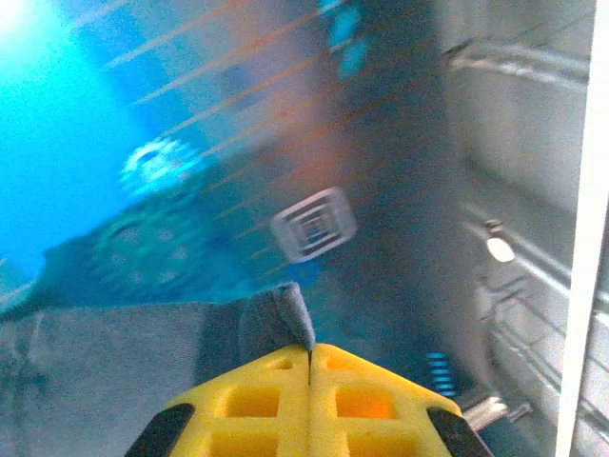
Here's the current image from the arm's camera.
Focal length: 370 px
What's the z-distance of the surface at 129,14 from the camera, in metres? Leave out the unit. 0.317
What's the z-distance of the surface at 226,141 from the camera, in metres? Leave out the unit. 0.398
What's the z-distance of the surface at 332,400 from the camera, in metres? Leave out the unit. 0.066
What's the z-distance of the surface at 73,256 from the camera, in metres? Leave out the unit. 0.409
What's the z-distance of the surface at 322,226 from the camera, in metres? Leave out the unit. 0.491
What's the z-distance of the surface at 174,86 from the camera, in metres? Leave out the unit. 0.356
